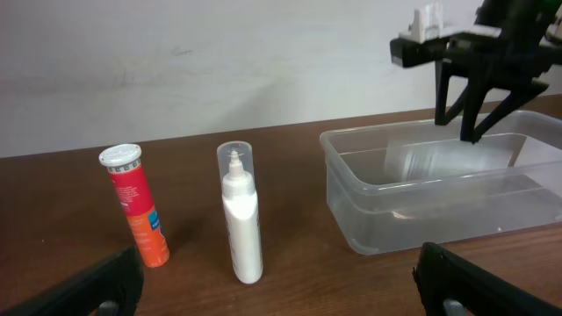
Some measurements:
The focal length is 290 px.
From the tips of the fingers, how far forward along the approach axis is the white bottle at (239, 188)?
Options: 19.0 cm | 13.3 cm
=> 13.3 cm
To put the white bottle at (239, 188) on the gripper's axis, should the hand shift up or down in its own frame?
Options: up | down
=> down
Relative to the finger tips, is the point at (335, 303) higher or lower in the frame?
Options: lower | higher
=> lower
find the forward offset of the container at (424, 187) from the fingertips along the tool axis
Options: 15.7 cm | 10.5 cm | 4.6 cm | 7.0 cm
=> 15.7 cm
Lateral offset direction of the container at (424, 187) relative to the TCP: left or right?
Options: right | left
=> right
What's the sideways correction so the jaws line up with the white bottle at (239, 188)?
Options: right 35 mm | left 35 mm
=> left 35 mm
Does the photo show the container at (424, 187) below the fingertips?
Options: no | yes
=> no
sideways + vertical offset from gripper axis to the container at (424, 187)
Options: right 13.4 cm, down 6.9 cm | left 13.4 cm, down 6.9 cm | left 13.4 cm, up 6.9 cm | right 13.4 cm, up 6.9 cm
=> right 13.4 cm, down 6.9 cm
